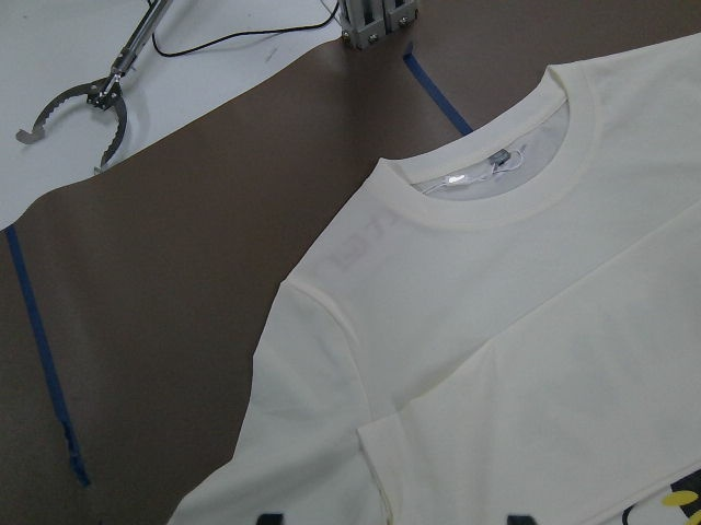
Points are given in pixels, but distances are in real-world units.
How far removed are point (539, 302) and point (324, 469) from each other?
0.632ft

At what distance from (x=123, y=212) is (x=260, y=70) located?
277mm

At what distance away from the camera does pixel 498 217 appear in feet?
1.303

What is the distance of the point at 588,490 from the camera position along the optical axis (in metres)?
0.316

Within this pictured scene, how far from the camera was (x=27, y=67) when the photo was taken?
0.703 metres

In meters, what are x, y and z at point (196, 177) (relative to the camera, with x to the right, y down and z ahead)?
(-0.141, -0.076, 0.460)

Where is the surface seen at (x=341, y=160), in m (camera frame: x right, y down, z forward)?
(-0.009, -0.088, 0.441)

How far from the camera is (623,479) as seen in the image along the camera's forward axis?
31.5 centimetres

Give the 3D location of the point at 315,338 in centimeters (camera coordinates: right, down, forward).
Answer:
(-2.7, 5.9, 38.4)

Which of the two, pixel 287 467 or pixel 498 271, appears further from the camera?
pixel 498 271

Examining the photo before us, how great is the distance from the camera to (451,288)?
382mm

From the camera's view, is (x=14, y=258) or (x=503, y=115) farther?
(x=14, y=258)

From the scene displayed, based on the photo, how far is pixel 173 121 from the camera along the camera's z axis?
2.050 feet

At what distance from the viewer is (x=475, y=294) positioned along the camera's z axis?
1.236ft

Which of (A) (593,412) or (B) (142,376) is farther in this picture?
(B) (142,376)

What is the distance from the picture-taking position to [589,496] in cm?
31.5

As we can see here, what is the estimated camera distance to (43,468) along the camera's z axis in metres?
0.383

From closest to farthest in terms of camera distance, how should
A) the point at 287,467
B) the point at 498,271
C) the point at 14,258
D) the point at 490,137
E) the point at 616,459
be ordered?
the point at 616,459
the point at 287,467
the point at 498,271
the point at 490,137
the point at 14,258

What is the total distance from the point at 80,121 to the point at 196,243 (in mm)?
344

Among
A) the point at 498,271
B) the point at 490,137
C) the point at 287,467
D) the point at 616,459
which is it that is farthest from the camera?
the point at 490,137

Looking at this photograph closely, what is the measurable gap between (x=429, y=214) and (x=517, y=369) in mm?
136

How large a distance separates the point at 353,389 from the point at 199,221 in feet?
0.656

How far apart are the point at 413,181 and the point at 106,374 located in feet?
0.961
